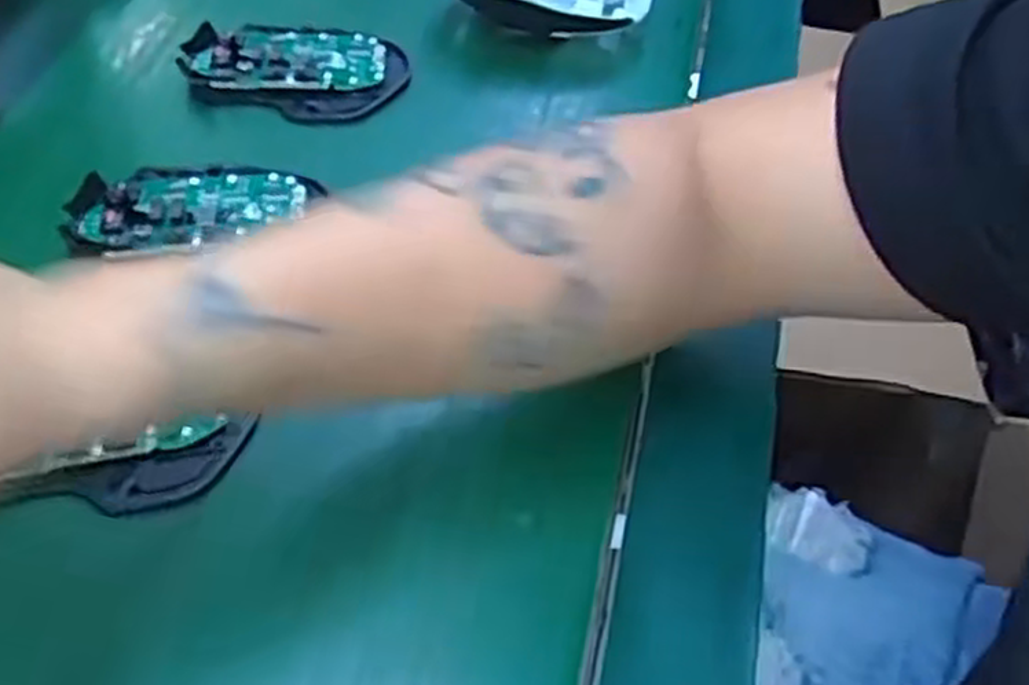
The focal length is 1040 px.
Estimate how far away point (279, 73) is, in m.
0.545
